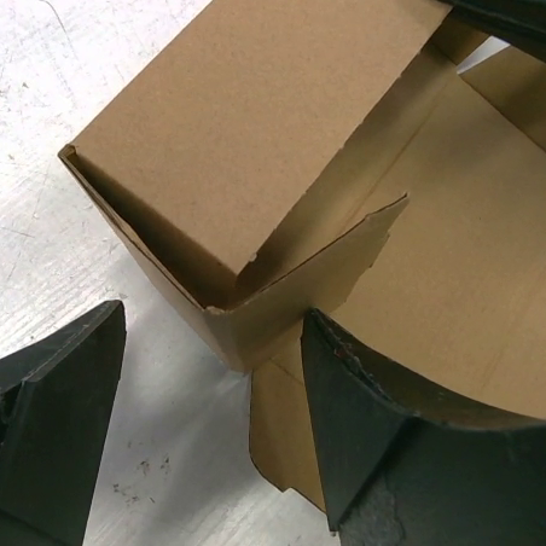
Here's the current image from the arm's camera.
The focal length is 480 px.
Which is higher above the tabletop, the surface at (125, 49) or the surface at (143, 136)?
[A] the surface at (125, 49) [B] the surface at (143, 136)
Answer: [B] the surface at (143, 136)
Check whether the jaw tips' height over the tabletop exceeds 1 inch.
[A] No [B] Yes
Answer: [B] Yes
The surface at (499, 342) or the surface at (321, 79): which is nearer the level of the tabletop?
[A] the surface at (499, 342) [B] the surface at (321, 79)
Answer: [A] the surface at (499, 342)
